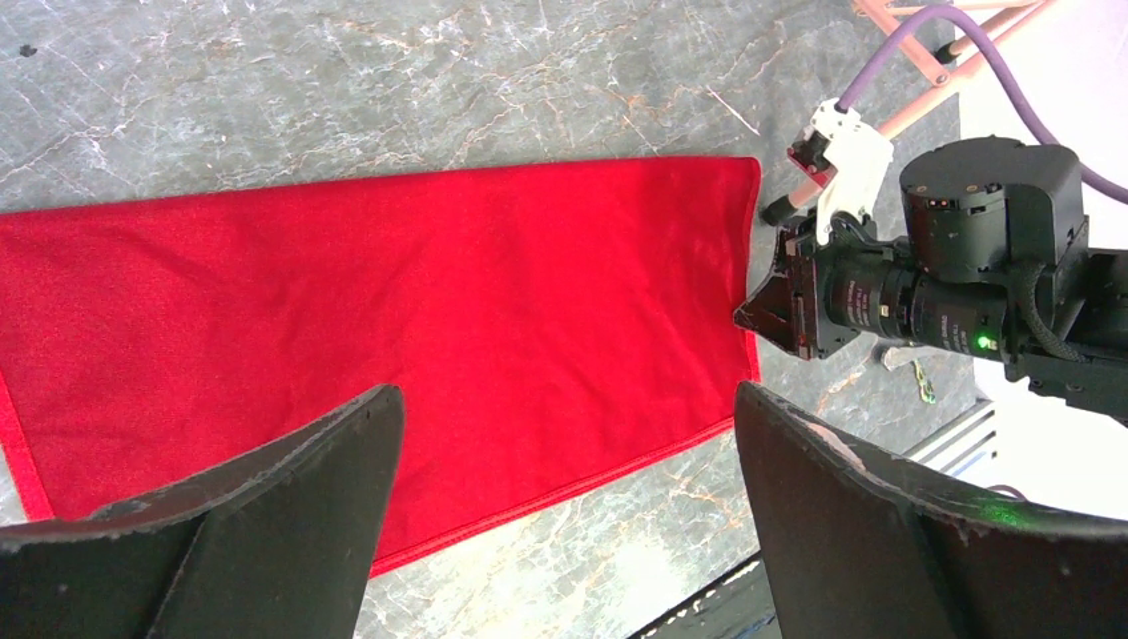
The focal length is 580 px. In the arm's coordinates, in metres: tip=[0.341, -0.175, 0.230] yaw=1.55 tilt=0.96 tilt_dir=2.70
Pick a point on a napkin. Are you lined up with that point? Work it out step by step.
Napkin: at (401, 308)
Where the gripper would land, going straight down: (379, 342)
Error right in the image: about 0.013 m
Error up in the image: about 0.019 m
Image right, in the arm's axes = (cos(yaw), sin(yaw)) = (cos(1.55), sin(1.55)) = (0.021, 1.000)
Image up, in the arm's axes = (-sin(yaw), cos(yaw)) = (-1.000, 0.021)
Move = error right * image right + error up * image up = 0.013 * (0.021, 1.000) + 0.019 * (-1.000, 0.021) = (-0.019, 0.013) m
New position = tip + move = (0.341, -0.175) + (-0.019, 0.013) = (0.322, -0.162) m
Distance to move = sqrt((-0.019)^2 + 0.013^2) = 0.023 m
Lined up (within 0.02 m)? 0.023 >= 0.02, so no
